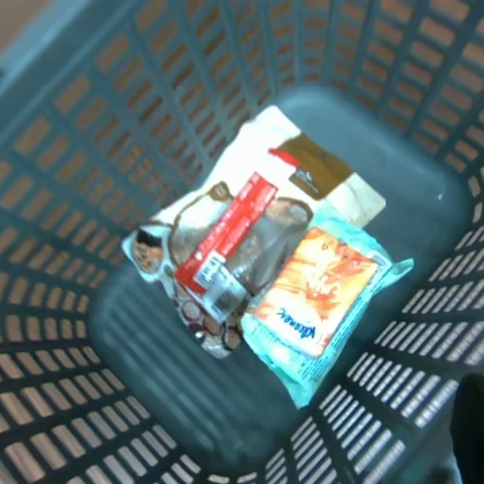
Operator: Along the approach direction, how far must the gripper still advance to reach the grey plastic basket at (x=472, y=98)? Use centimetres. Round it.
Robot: 27 cm forward.
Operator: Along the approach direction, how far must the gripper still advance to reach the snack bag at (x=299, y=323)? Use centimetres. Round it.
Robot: 16 cm forward.
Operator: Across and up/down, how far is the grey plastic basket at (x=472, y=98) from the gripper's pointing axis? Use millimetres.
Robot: To center the grey plastic basket at (x=472, y=98) on the tool axis, the gripper moves 195 mm to the right and 27 mm up.
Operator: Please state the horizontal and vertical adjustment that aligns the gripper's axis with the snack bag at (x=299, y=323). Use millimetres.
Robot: To line the gripper up with the snack bag at (x=299, y=323) in its own frame, it should move 55 mm to the right and 98 mm down.
